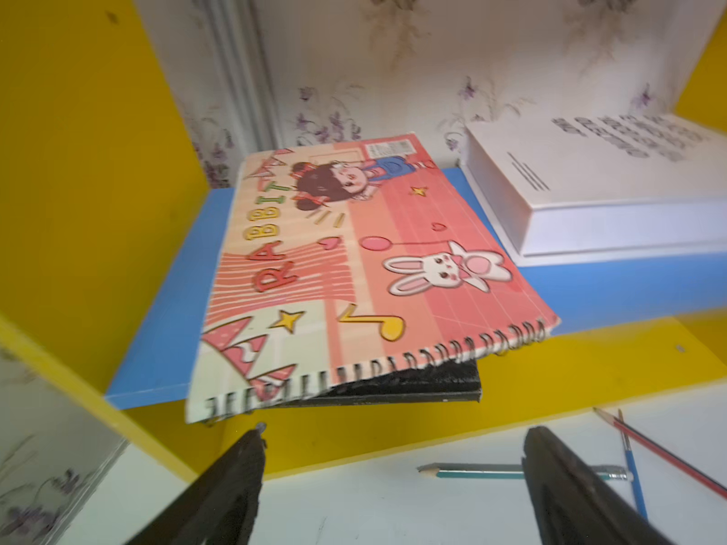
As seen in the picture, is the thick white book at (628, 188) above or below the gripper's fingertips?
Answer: The thick white book at (628, 188) appears above the gripper's fingertips in the picture.
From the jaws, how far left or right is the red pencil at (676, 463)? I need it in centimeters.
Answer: Probably 23.0 cm right.
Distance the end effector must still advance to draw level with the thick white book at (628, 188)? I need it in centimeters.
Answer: 14.2 cm more.
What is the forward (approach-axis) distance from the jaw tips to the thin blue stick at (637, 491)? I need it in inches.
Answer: Looks like 3.0 in.
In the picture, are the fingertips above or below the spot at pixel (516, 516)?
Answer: In the picture, the fingertips are above the spot at pixel (516, 516).
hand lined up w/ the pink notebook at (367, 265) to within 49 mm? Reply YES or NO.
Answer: YES
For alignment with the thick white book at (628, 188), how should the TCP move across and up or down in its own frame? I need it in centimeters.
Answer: It's 15.4 cm right and 4.1 cm up in the gripper's frame.
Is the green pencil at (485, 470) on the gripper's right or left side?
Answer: For the green pencil at (485, 470), it's right.
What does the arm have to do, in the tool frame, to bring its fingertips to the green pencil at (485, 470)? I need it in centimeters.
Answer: The fingertips will meet the green pencil at (485, 470) after a gripper-frame move of 7.3 cm right, 16.4 cm down and 9.2 cm forward.
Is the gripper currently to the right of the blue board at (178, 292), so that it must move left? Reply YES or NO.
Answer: YES
